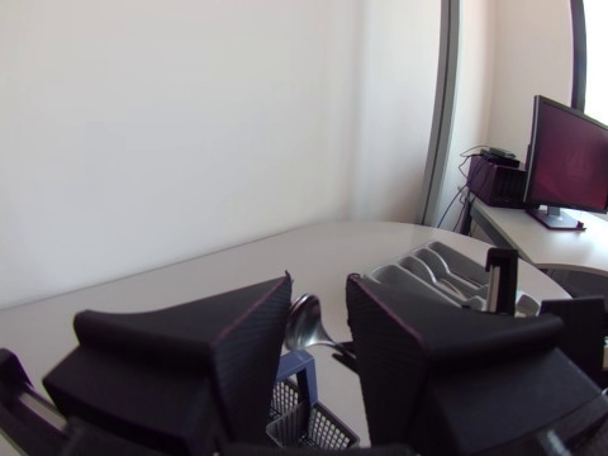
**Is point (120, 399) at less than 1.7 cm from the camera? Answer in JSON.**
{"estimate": false}

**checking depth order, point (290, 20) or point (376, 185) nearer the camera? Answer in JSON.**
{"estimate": "point (290, 20)"}

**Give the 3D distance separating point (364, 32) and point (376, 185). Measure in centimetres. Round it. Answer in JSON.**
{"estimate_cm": 57}

